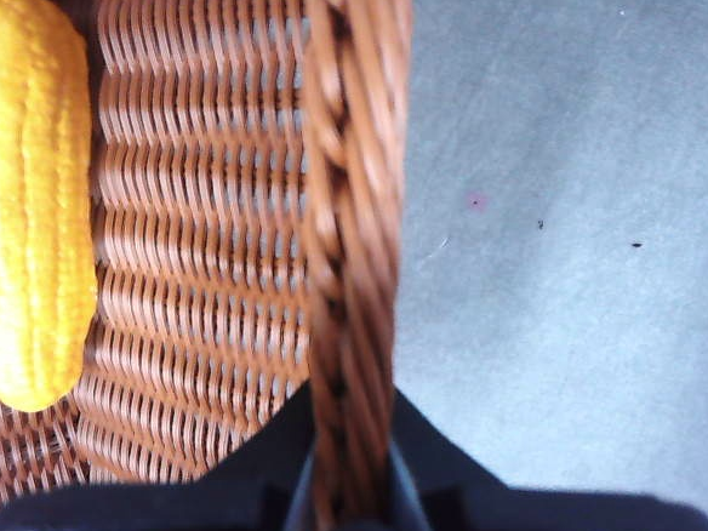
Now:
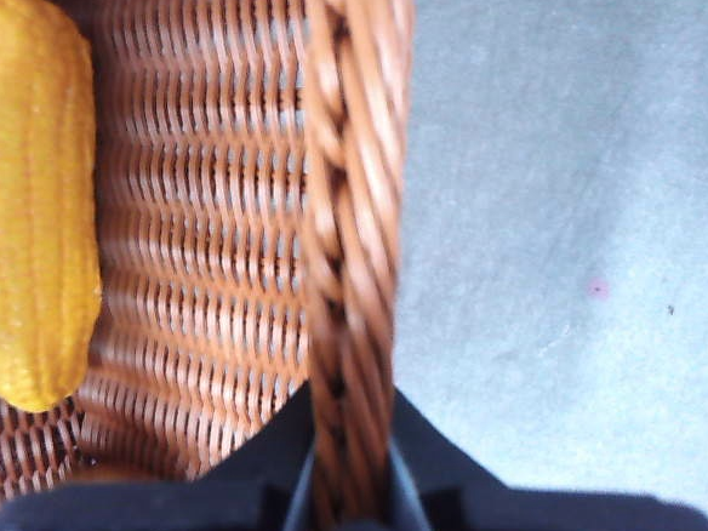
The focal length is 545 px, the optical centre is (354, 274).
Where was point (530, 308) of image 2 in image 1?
[411, 220]
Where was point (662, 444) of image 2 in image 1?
[524, 351]
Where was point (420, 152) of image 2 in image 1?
hidden
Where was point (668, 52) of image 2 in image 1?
out of view
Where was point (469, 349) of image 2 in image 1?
hidden
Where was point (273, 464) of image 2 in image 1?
on the gripper
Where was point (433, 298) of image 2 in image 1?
hidden
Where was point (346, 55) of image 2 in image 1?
moved
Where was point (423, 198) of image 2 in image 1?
hidden
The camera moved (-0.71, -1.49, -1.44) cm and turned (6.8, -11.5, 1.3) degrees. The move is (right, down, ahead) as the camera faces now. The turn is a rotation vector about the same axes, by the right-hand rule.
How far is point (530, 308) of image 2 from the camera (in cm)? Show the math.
Match in image 1: (411, 220)
Lens distortion: small
Without the rotation = (411, 220) rotated by (-6.8, 11.5, -1.3) degrees = (525, 282)
Parallax in y = 282 − 308 = -26 px
Pixels from centre = 282 − 274 = 8 px
Depth = (focal length × move down − pixels from centre × move ahead) ÷ parallax = (545 × (-1.49) − 8 × (-1.44)) ÷ (-26) = (-812.05 − (-11.52)) ÷ (-26) = -800.53 ÷ (-26) = 30.8 cm
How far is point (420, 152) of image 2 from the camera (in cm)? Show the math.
Match in image 1: hidden, so can't triangulate
Depth by eye ≈ 31.2 cm
